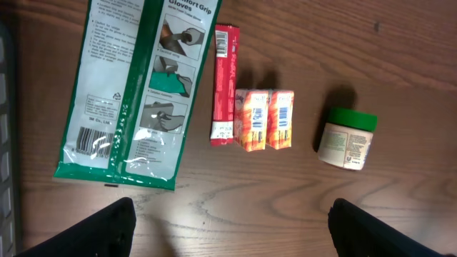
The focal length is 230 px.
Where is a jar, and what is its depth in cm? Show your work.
Position in the image: (350, 128)
Edge pixels: (338, 166), (355, 111)
Apparent size = sqrt((355 - 338)**2 + (166 - 111)**2) = 58 px
Physical size ~ 8.2 cm
Depth = focal length * physical size / apparent size = 230 * 8.2 / 58 = 32.5 cm
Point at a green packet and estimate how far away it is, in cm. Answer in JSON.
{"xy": [145, 48], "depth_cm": 26.2}
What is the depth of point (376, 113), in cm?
40.5
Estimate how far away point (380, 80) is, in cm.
39.3
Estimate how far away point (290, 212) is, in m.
0.392
